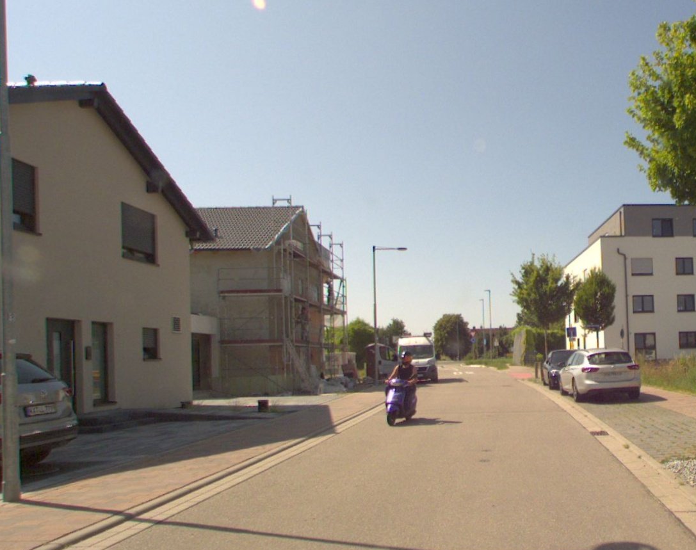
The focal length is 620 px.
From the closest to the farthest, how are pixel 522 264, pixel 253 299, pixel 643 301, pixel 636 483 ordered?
pixel 636 483, pixel 253 299, pixel 522 264, pixel 643 301

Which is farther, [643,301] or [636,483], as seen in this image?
[643,301]

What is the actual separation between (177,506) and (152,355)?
12783 mm

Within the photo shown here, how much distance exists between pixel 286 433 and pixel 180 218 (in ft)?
33.6

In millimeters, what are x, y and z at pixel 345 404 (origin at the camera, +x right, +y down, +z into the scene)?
(54, 3802, 19046)

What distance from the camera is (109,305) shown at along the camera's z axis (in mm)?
17337

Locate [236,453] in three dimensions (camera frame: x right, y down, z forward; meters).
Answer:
(-1.57, 2.70, 10.08)

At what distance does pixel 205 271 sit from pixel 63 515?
2238cm

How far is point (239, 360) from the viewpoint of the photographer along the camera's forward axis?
27525 mm

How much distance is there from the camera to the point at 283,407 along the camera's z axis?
1840 centimetres

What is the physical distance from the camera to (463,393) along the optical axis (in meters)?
22.2

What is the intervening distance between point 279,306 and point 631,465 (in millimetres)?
23219

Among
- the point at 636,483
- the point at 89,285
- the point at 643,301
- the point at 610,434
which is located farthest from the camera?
the point at 643,301

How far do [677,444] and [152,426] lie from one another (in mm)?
11182

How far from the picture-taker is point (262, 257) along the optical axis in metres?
28.4

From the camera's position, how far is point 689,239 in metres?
43.0

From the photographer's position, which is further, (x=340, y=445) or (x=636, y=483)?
(x=340, y=445)

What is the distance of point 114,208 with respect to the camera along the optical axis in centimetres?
1798

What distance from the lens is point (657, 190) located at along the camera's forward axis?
7214 mm

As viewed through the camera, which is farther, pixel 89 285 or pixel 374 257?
pixel 374 257

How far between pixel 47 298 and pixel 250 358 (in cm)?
1303

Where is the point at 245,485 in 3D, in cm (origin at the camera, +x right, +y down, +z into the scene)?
(-114, 249, 785)

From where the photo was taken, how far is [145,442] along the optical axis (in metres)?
12.0
